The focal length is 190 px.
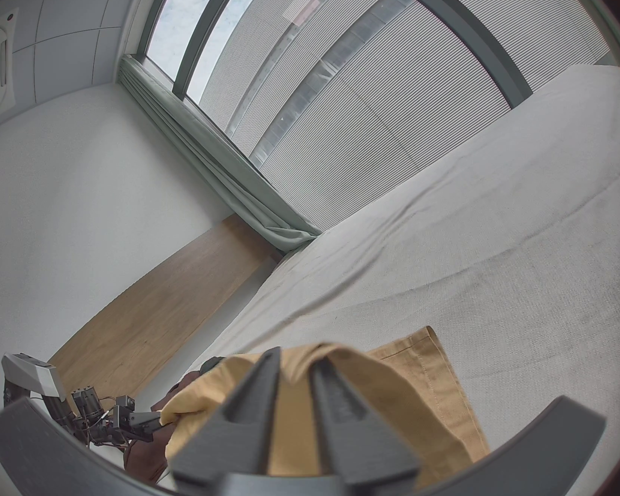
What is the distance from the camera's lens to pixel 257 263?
1.214m

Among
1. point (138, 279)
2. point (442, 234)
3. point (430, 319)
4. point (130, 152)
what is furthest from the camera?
point (130, 152)

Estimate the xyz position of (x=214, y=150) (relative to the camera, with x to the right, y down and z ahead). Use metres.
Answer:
(-0.578, -0.600, 1.031)

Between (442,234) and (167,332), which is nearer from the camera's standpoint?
(442,234)

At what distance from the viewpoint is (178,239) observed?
0.977 meters

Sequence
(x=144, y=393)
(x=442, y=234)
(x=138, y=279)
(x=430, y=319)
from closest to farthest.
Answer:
(x=430, y=319), (x=442, y=234), (x=144, y=393), (x=138, y=279)

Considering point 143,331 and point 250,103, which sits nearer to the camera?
point 143,331

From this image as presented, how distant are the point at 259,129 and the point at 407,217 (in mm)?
1002

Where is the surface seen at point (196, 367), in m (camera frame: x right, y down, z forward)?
(-0.444, 0.485, 0.624)

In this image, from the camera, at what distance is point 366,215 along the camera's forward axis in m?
0.797

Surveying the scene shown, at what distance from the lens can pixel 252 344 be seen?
0.498 metres

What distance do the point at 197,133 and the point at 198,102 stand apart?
0.342 meters

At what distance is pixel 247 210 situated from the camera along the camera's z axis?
116.5 centimetres

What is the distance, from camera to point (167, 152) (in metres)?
1.113

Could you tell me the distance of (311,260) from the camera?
815mm

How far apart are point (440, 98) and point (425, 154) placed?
10.20 inches

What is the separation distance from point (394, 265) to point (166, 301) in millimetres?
992

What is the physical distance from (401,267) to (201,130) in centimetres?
131.8

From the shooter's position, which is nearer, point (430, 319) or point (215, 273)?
point (430, 319)

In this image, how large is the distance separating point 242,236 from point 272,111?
2.581 feet

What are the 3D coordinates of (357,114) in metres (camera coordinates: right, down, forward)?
(0.231, -0.615, 0.789)

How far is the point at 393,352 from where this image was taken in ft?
0.676

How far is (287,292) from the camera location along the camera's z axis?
0.678 m
